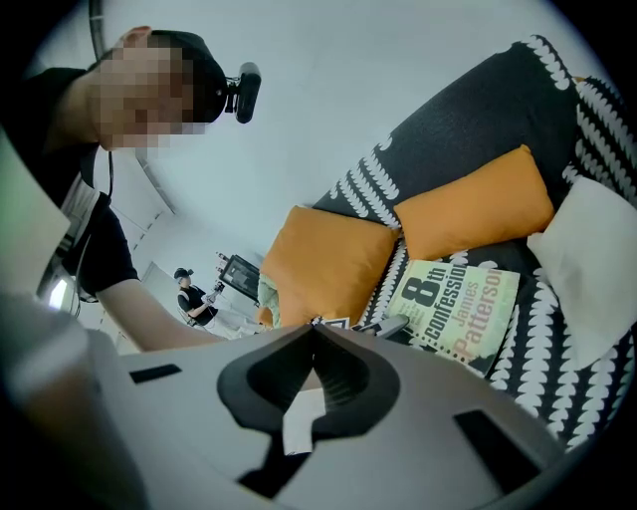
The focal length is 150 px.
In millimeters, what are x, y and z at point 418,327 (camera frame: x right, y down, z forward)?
(204, 151, 253)

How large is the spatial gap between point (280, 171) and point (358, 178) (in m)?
0.392

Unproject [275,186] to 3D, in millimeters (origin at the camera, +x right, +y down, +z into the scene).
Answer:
(-228, -352, 753)

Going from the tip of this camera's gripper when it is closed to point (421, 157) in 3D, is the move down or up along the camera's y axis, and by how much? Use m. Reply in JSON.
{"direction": "up", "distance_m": 0.289}

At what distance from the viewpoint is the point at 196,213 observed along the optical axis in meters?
1.785

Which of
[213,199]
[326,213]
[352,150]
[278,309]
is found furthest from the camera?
[213,199]

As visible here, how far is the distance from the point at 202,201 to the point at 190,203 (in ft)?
1.473

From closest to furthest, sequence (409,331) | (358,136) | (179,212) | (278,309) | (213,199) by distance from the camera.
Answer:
(409,331) < (358,136) < (278,309) < (213,199) < (179,212)

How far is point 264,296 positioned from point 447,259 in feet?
3.461

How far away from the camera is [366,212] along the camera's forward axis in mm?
519

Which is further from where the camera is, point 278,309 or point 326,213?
point 278,309

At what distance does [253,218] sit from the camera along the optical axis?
1.166m

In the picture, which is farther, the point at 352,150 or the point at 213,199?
the point at 213,199

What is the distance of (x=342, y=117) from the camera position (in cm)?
35.2

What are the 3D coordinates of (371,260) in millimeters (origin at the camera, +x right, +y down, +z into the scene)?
(171, 25, 462)

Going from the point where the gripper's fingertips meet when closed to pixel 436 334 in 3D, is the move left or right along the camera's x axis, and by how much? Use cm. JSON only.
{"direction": "right", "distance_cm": 22.6}

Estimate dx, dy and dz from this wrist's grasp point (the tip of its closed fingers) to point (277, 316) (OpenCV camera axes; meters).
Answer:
(-0.284, 0.403, 0.903)

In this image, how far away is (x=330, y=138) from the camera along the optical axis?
428mm

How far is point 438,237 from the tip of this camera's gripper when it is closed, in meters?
0.342

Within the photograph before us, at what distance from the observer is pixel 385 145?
342 millimetres

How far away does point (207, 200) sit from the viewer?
1264 millimetres

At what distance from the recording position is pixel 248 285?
6.177ft

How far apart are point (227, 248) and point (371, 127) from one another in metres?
2.908

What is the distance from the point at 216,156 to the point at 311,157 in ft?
2.108

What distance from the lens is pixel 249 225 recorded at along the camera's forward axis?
4.356 feet

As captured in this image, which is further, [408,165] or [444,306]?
[408,165]

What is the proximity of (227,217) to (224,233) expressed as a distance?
70.1 cm
